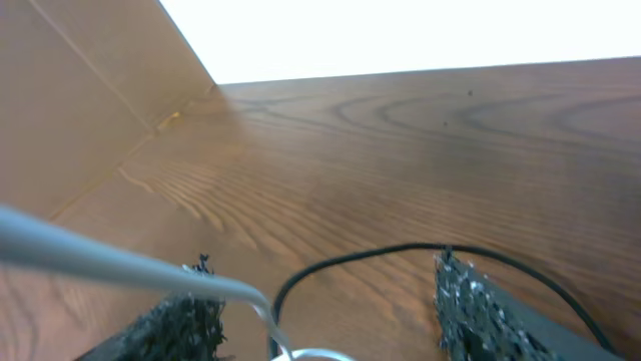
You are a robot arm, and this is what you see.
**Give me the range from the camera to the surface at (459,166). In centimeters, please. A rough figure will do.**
Approx. 32cm.

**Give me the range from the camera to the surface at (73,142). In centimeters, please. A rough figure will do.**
Approx. 69cm.

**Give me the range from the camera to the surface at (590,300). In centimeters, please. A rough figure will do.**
Approx. 20cm.

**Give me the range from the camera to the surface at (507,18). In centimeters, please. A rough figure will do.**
Approx. 37cm.

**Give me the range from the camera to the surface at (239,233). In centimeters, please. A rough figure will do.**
Approx. 39cm.

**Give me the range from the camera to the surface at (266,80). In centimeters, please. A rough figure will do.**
Approx. 74cm.

